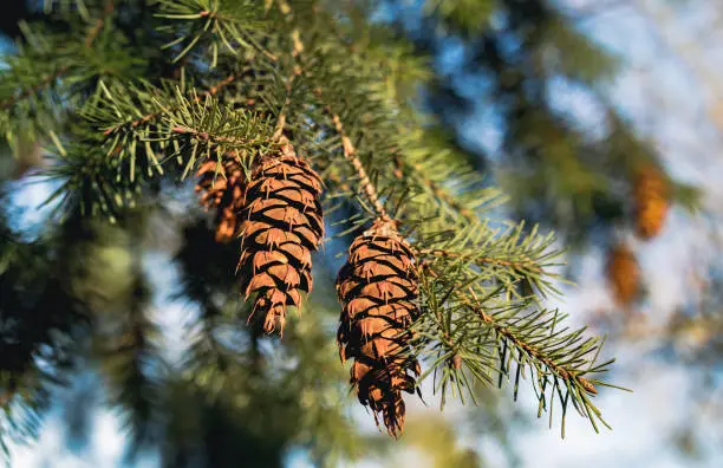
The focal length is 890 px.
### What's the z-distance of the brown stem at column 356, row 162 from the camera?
roughly 32.9 cm

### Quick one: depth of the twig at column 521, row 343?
roughly 27.4 cm

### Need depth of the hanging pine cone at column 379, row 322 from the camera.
roughly 26.9 cm

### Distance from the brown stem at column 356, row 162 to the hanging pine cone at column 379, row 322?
roughly 8.1 cm

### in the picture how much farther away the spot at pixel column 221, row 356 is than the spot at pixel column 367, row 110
roughly 8.3 cm

